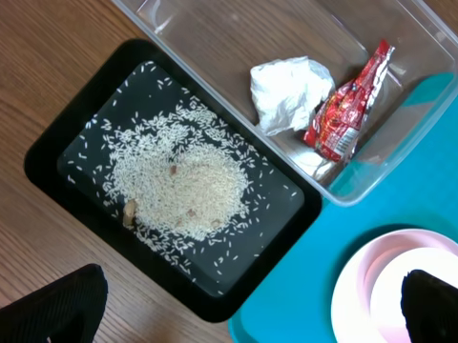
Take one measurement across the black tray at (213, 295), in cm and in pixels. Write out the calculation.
Actual span ≈ 27.6 cm
Edges: (75, 98), (271, 267)
Apparent span = √((271 - 75)² + (267 - 98)²) = 259 px
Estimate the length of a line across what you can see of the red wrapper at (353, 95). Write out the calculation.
Actual span ≈ 12.6 cm
Edges: (323, 155), (378, 46)
Apparent span = √((378 - 323)² + (155 - 46)²) = 122 px
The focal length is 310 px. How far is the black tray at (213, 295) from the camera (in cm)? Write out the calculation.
Depth = focal length × actual span / apparent span = 310 × 27.6 / 259 = 33.0 cm
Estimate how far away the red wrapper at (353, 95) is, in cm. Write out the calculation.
Depth = focal length × actual span / apparent span = 310 × 12.6 / 122 = 32.0 cm
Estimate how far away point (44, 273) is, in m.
0.356
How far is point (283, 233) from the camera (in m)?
0.366
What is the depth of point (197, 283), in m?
0.365
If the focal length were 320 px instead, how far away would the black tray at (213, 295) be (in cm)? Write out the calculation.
Depth = focal length × actual span / apparent span = 320 × 27.6 / 259 = 34.1 cm
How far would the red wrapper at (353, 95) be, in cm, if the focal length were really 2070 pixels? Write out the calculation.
Depth = focal length × actual span / apparent span = 2070 × 12.6 / 122 = 213.8 cm
